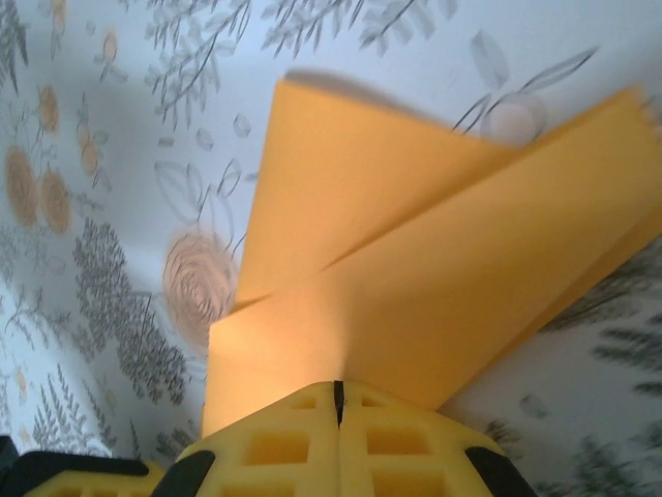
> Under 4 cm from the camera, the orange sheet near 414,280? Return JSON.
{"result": false}
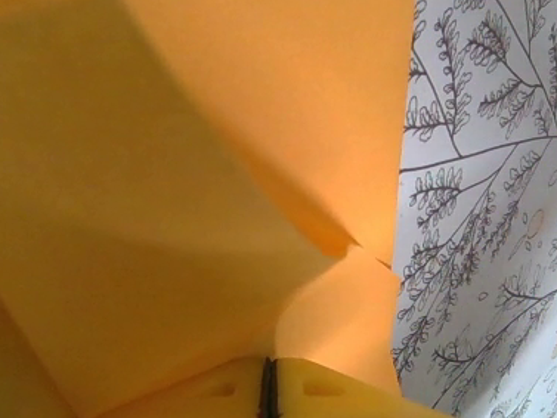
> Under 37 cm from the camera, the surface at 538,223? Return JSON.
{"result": true}
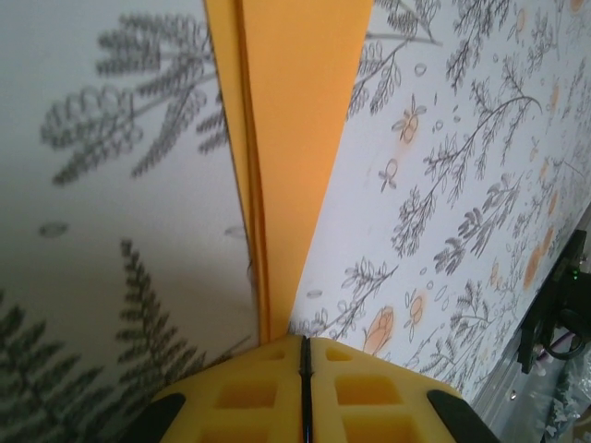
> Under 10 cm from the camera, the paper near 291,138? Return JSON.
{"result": true}
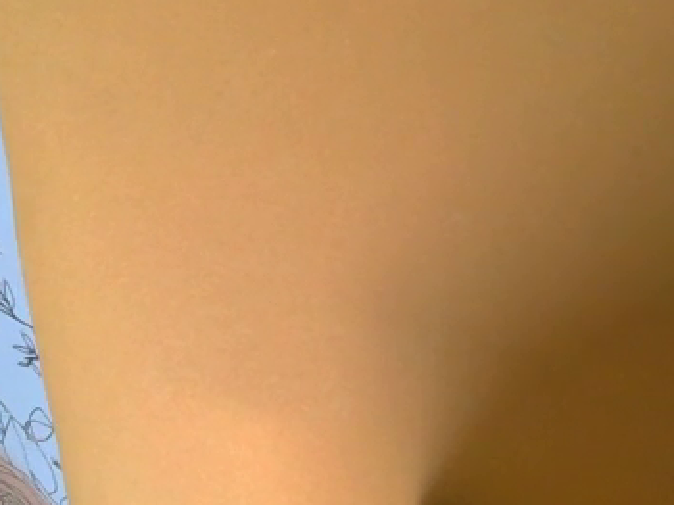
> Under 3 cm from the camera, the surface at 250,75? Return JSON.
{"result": false}
